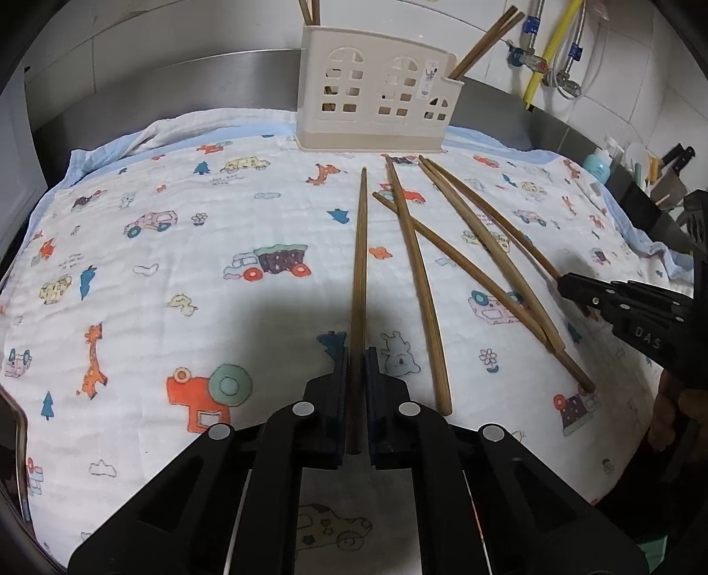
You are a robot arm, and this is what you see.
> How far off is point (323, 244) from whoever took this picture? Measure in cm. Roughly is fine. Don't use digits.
eighteen centimetres
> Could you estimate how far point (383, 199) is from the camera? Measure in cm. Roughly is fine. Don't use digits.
twenty-two centimetres
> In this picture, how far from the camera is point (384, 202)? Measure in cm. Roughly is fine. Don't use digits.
twenty-two centimetres
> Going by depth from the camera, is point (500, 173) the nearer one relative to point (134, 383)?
no
